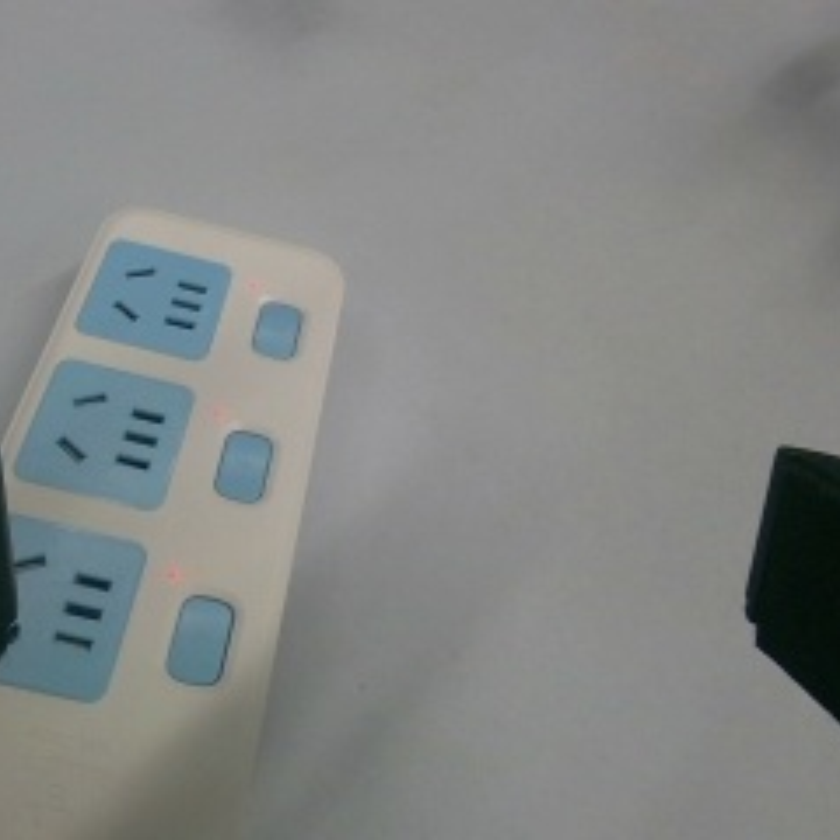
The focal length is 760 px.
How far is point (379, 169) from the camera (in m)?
0.286
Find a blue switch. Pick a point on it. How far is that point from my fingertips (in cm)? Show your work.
Where the fingertips would meet: at (376, 470), depth ~ 11.4 cm
Blue switch: at (204, 617), depth ~ 16.5 cm
Ahead = object depth - fingertip depth = 16.5 - 11.4 = 5.1 cm
Right of the fingertips ~ -3.3 cm
Down from the fingertips ~ 3.5 cm
Distance = sqrt(ahead**2 + right**2 + down**2) = sqrt(5.1**2 + (-3.3)**2 + 3.5**2) = 7.0 cm
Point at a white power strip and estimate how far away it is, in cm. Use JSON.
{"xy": [96, 747], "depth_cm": 14.8}
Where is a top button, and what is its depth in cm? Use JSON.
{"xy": [278, 327], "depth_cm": 20.8}
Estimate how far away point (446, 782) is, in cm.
18.3
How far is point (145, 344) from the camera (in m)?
0.195
